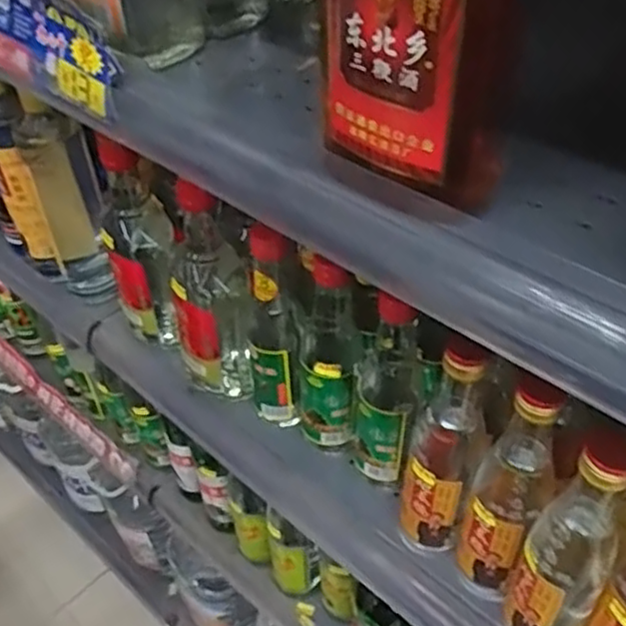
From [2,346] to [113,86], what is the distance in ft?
2.919

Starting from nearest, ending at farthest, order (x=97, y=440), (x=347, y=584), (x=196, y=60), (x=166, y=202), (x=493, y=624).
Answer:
(x=196, y=60) → (x=493, y=624) → (x=166, y=202) → (x=347, y=584) → (x=97, y=440)

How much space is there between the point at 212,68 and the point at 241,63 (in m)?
0.020

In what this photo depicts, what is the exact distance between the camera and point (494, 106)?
0.952ft

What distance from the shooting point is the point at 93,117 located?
47.1 cm

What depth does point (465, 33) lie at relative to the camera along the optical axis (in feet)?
0.861

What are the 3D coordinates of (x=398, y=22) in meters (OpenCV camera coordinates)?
(0.034, -0.114, 0.273)

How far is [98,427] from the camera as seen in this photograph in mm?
1083

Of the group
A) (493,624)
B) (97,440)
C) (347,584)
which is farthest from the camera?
(97,440)

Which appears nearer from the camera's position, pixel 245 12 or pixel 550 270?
pixel 550 270

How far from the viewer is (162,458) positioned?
39.57 inches

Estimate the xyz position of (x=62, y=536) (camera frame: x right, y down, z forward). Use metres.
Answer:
(-0.527, 0.470, 1.477)

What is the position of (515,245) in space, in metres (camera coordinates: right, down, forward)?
(0.092, -0.031, 0.316)

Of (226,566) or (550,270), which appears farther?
(226,566)

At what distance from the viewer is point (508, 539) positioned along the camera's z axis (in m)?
0.485

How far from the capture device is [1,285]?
108.2cm

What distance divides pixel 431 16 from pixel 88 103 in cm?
27.7

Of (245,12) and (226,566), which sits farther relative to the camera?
(226,566)

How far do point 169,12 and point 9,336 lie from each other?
89.1cm

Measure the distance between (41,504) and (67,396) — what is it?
1.700 ft

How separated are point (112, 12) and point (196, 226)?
0.194m

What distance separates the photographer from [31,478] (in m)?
1.532

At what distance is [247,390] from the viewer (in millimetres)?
674
